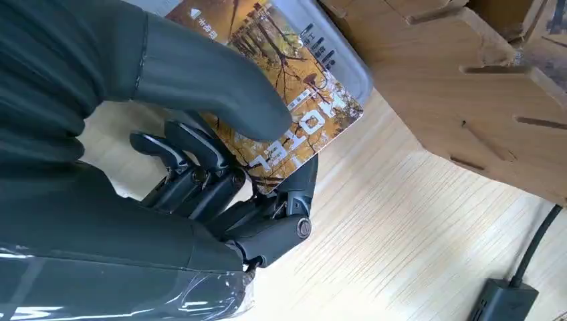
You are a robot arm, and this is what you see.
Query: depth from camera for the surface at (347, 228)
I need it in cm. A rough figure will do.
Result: 27 cm, roughly.
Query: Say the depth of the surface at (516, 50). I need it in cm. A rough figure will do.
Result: Roughly 10 cm from the viewpoint.
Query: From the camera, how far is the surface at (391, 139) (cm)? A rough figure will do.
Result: 26 cm.
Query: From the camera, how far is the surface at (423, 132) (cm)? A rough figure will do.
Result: Maybe 23 cm.
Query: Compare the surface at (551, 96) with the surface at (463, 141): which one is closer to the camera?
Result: Looks like the surface at (551, 96).
